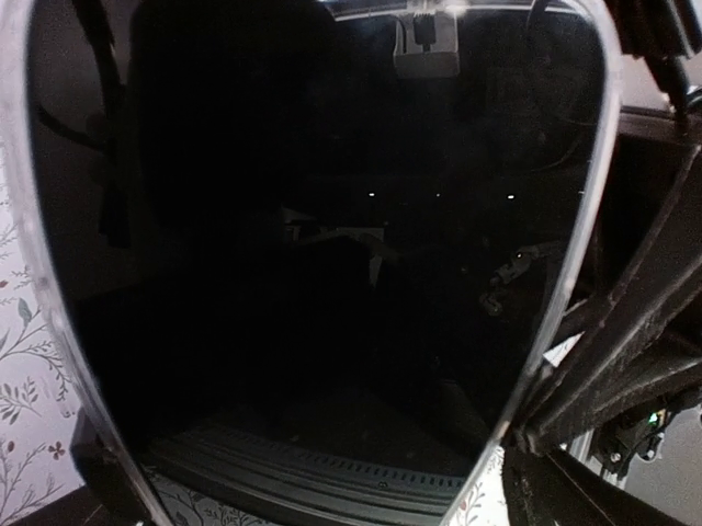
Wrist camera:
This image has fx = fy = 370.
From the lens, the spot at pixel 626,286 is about 0.063 m away.
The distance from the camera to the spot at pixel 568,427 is 0.066 m.
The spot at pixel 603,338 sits 0.063 m from the camera.
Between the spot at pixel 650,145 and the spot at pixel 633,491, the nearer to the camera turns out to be the spot at pixel 650,145.
